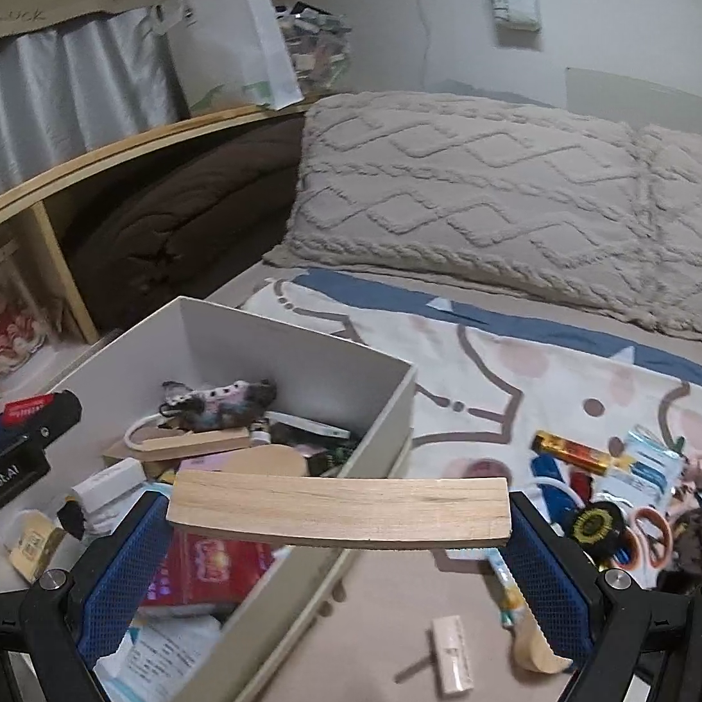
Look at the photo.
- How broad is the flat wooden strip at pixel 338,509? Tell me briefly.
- 0.019 m
